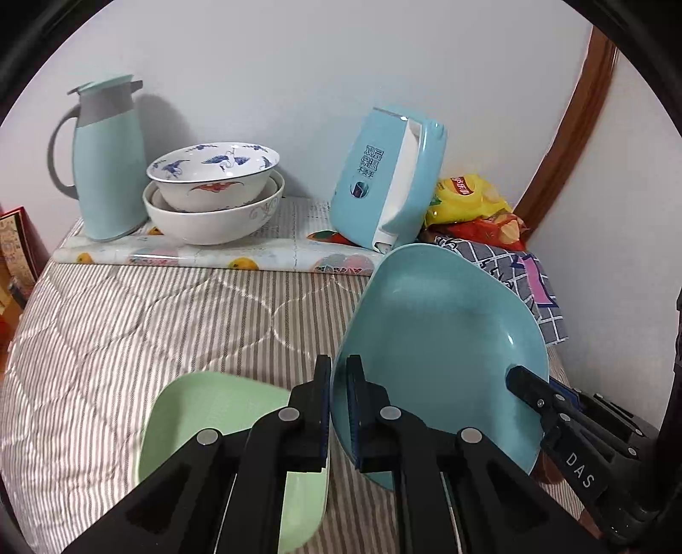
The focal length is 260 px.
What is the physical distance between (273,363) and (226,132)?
35.6 cm

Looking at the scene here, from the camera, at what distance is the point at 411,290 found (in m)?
0.165

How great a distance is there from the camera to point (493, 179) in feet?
1.553

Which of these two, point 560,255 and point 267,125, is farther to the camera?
point 560,255

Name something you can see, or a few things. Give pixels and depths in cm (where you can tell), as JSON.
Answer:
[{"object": "green plate", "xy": [221, 426]}, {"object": "blue square plate", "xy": [443, 341], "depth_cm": 16.6}, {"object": "teal jug", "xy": [106, 162]}, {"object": "blue kettle", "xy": [388, 179], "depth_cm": 29.9}]

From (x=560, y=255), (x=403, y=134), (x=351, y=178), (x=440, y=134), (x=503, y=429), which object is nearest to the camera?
(x=503, y=429)

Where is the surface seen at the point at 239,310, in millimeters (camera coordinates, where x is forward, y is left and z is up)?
(275, 107, -15)

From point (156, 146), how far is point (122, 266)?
0.705 ft

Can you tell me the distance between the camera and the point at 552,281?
478 mm

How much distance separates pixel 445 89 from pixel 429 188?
0.265 metres

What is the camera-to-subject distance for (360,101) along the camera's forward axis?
33.1cm

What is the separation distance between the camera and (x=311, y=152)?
1.285ft

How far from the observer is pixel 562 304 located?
1.477 feet

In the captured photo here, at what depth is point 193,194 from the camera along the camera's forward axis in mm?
237

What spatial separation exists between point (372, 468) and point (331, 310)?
243mm

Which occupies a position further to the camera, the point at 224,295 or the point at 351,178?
the point at 351,178

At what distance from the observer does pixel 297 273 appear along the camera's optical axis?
327mm

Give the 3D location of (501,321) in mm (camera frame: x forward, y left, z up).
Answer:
(165, -121, -18)
